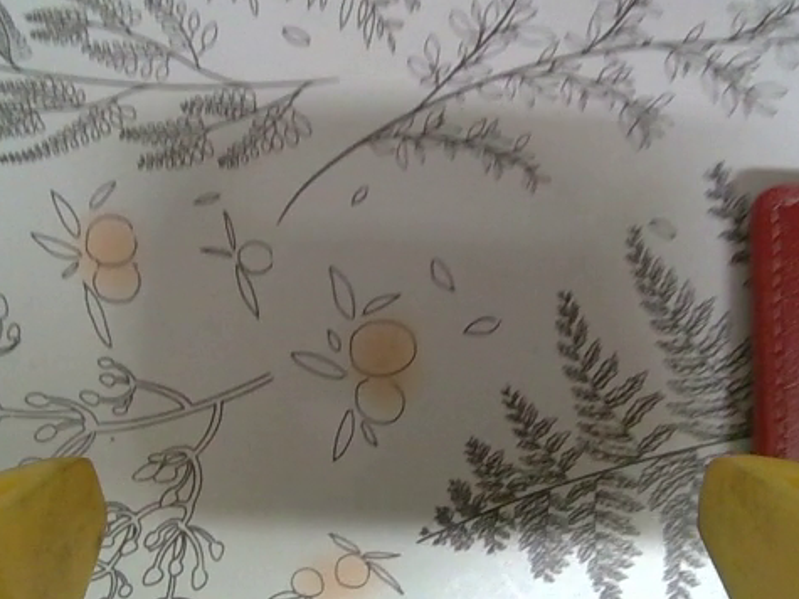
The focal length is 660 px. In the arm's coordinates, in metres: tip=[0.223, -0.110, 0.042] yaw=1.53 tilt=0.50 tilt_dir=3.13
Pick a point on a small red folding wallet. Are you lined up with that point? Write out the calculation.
Small red folding wallet: at (794, 217)
Going straight down, the gripper lands at: (427, 430)
Error right in the picture: about 0.070 m
Error up in the picture: about 0.040 m
Picture right, in the arm's axes = (cos(yaw), sin(yaw)) = (cos(1.53), sin(1.53)) = (0.041, 0.999)
Picture up, in the arm's axes = (-sin(yaw), cos(yaw)) = (-0.999, 0.041)
Move = error right * picture right + error up * picture up = 0.070 * (0.041, 0.999) + 0.040 * (-0.999, 0.041) = (-0.037, 0.072) m
New position = tip + move = (0.223, -0.110) + (-0.037, 0.072) = (0.186, -0.038) m
Length of the move = sqrt((-0.037)^2 + 0.072^2) = 0.081 m
Lined up (within 0.02 m)? 0.081 >= 0.02, so no
